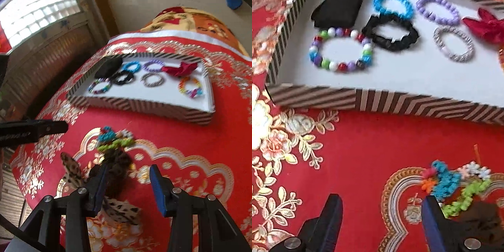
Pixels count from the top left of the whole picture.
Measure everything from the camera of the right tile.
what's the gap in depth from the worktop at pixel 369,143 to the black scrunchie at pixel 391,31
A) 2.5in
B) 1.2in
A
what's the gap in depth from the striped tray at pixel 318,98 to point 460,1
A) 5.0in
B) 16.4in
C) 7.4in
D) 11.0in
A
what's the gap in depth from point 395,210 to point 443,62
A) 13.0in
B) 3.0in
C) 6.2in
B
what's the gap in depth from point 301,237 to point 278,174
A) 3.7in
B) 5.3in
A
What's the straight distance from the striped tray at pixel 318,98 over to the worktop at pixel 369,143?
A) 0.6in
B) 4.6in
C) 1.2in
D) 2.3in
D
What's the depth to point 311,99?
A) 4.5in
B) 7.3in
B
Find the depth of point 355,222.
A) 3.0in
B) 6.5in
B
